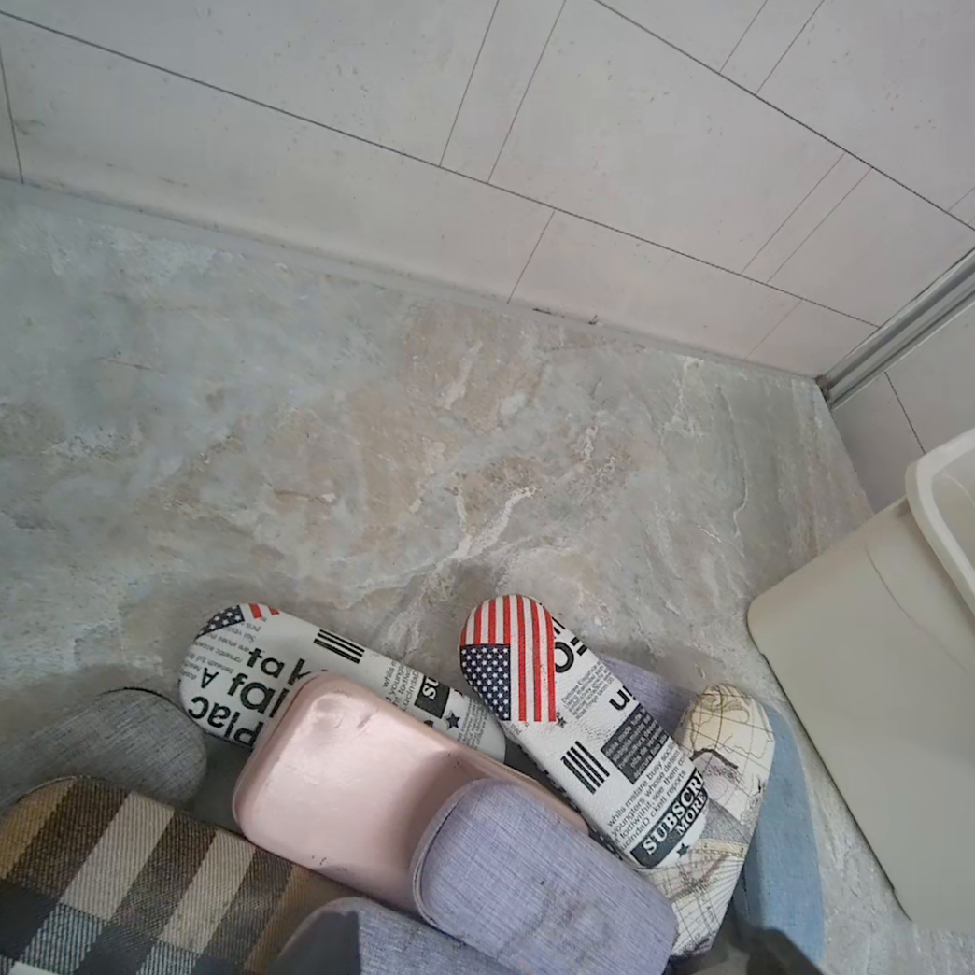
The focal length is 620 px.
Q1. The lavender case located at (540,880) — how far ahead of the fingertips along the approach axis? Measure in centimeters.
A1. 12.0

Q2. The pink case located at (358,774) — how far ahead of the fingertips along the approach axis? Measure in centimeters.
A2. 13.9

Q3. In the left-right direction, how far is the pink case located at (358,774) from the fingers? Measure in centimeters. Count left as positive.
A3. 8.5

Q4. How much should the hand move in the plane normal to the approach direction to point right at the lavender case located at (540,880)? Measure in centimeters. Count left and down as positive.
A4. (0.8, 13.9)

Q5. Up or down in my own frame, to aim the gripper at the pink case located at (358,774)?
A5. down

